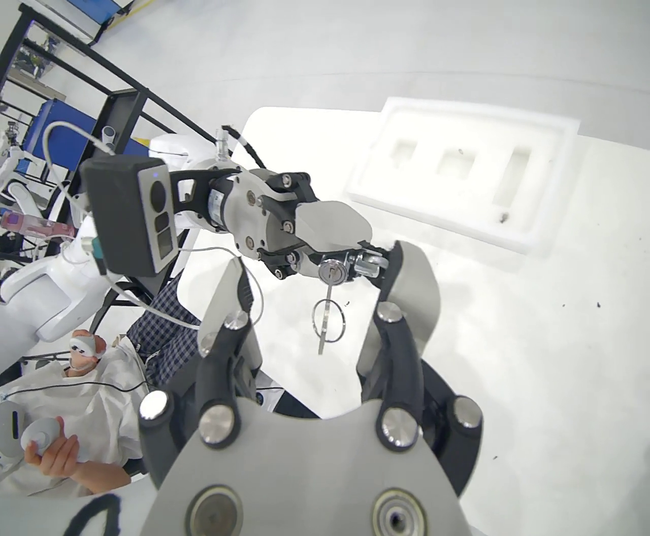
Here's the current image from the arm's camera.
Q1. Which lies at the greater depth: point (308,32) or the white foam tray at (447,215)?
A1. point (308,32)

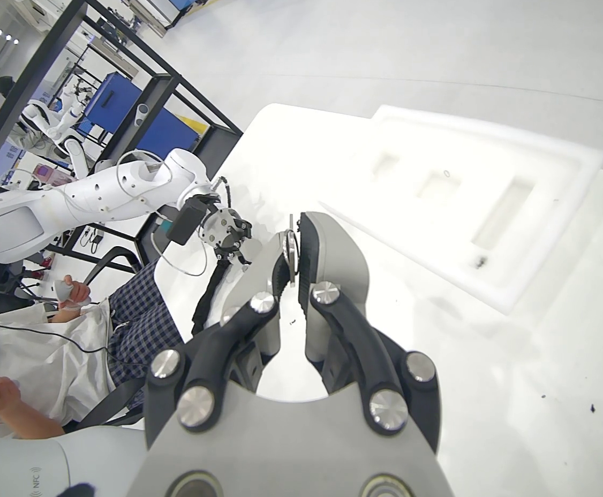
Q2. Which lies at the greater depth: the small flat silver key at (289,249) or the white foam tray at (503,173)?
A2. the white foam tray

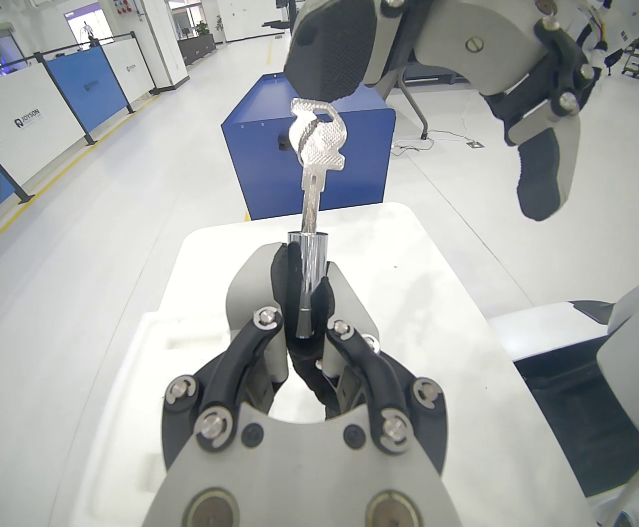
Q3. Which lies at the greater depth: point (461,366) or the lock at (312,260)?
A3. point (461,366)

